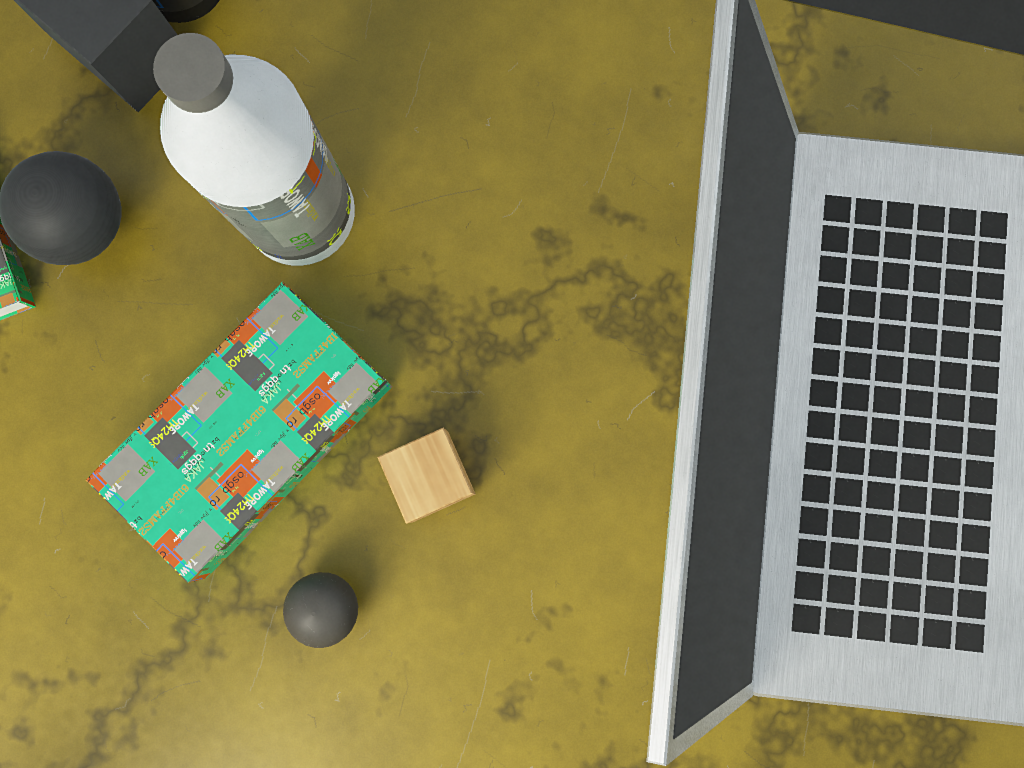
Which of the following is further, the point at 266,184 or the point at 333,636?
the point at 333,636

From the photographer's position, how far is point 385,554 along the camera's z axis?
61.8cm

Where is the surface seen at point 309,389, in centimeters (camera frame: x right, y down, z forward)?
(-11.7, 0.3, 59.4)

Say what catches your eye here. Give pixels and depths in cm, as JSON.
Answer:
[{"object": "box", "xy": [238, 434], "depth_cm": 59.1}, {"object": "bottle", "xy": [252, 150], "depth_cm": 47.3}]

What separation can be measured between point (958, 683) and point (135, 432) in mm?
497

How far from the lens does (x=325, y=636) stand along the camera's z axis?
577mm

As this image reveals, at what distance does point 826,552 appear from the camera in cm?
60.4

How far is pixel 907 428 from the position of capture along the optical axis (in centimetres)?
61.1

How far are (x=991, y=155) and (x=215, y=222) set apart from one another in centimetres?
48.1

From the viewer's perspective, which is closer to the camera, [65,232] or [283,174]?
[283,174]

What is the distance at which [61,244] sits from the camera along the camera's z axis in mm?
589

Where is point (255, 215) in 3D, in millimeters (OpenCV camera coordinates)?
(-132, -86, 527)

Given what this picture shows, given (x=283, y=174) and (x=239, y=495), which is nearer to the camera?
(x=283, y=174)

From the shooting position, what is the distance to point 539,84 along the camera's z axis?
25.63 inches

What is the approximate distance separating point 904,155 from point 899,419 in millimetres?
163

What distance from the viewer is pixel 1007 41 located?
153.2 centimetres

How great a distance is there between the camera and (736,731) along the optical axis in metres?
0.605

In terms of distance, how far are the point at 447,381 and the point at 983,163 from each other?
1.164ft
